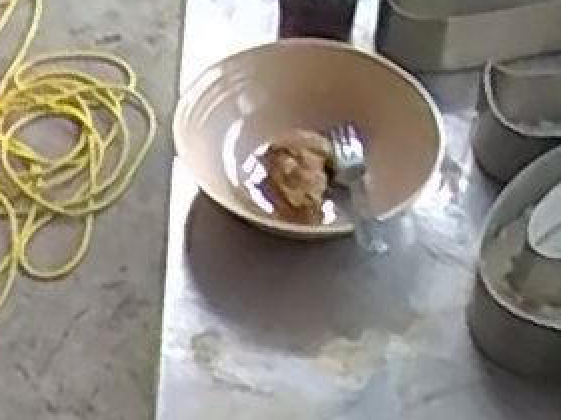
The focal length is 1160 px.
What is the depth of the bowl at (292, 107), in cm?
75.4
